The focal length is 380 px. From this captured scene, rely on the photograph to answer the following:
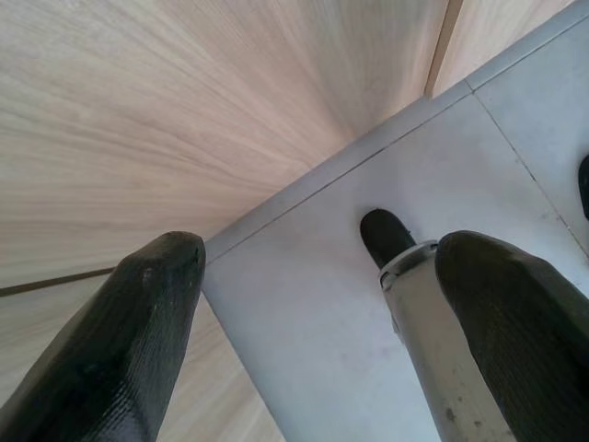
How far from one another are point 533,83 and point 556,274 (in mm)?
631

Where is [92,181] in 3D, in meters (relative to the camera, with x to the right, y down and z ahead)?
(-0.143, -0.027, 0.265)

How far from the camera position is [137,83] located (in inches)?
7.85

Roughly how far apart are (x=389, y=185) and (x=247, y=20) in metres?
0.456

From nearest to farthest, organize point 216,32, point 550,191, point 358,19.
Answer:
point 216,32, point 358,19, point 550,191

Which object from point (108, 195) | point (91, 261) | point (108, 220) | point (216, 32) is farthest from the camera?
point (91, 261)

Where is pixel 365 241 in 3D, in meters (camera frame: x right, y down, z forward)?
(0.119, 0.037, 0.616)

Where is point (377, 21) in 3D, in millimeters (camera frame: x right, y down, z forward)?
(63, -149, 278)

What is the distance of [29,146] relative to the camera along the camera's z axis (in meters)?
0.199

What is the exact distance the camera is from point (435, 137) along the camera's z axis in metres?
0.598

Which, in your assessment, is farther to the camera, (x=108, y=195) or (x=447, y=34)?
(x=447, y=34)

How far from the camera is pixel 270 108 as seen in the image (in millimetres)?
311

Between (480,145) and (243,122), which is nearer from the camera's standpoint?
(243,122)

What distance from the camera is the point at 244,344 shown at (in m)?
0.683

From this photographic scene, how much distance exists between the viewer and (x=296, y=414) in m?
0.667

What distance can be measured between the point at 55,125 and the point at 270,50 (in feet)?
0.430

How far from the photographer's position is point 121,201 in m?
0.318

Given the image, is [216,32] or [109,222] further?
[109,222]

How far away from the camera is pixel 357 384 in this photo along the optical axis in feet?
2.118

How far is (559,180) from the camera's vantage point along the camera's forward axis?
56.2 centimetres

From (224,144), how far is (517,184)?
480mm

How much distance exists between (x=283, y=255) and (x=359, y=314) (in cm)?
16.6

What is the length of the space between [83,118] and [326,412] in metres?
0.630
